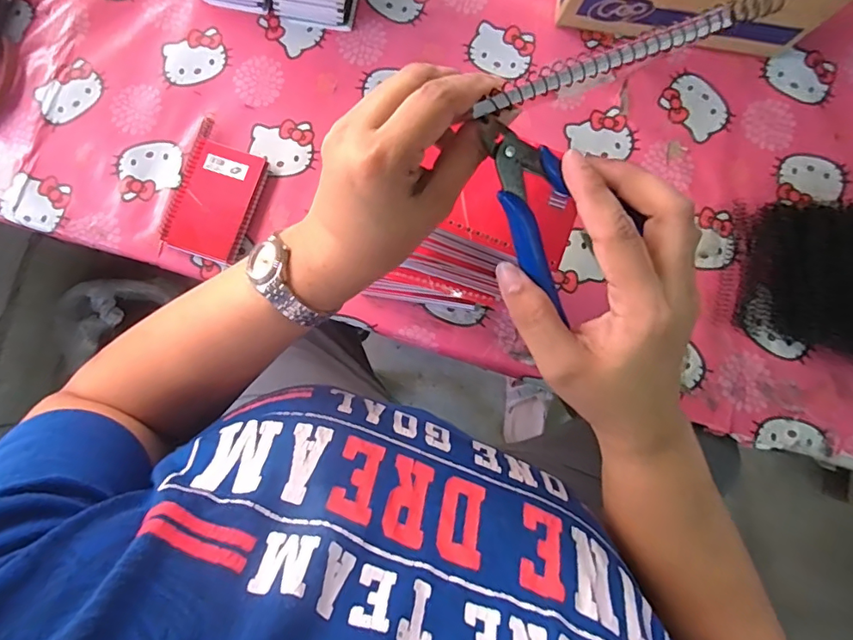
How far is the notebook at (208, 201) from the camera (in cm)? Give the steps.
Edge pixels: (212, 121), (163, 243)
Actual span ≈ 15.6 cm
Span in the image = √((212 − 163)² + (243 − 121)²) = 131 px
Focal length ≈ 500 px
Distance from the camera = focal length × actual span ÷ span in the image = 500 × 15.6 ÷ 131 = 59.5 cm
